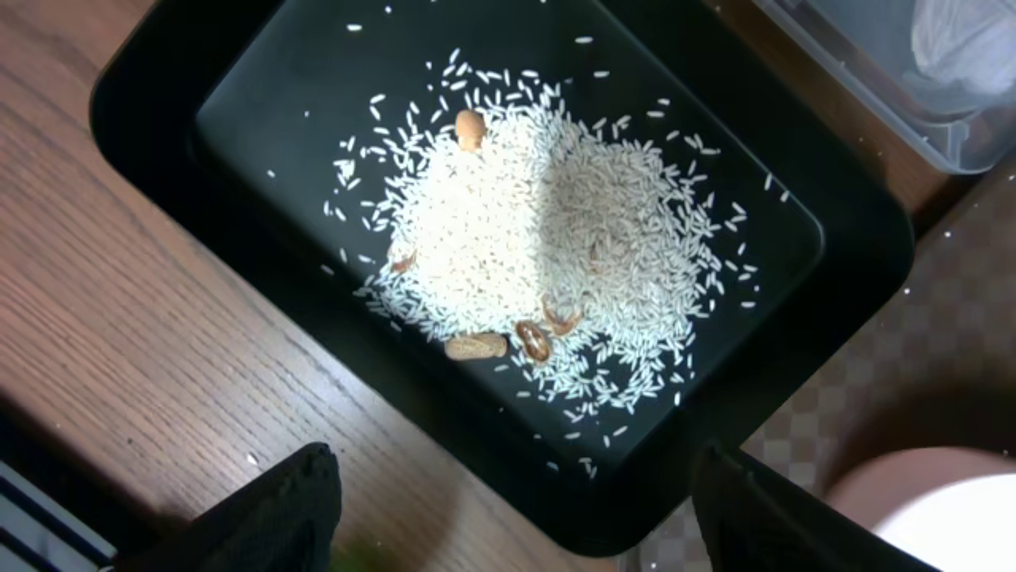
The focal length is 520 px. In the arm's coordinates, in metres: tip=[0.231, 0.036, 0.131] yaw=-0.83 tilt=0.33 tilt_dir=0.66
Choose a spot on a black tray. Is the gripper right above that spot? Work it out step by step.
Black tray: pixel (199, 121)
Going straight down, the gripper lands at: (501, 323)
Offset right in the image: about -0.132 m
Offset up in the image: about 0.088 m
Image right, in the arm's axes = (cos(yaw), sin(yaw)) = (cos(-0.83), sin(-0.83)) = (0.675, -0.738)
Image up, in the arm's axes = (-sin(yaw), cos(yaw)) = (0.738, 0.675)
Move = offset right * image right + offset up * image up = -0.132 * (0.675, -0.738) + 0.088 * (0.738, 0.675) = (-0.024, 0.157) m
Goal = tip + move = (0.231, 0.036) + (-0.024, 0.157) = (0.207, 0.193) m
Length of the move = sqrt((-0.024)^2 + 0.157^2) = 0.159 m
Lined up (within 0.02 m)? 0.159 >= 0.02, so no
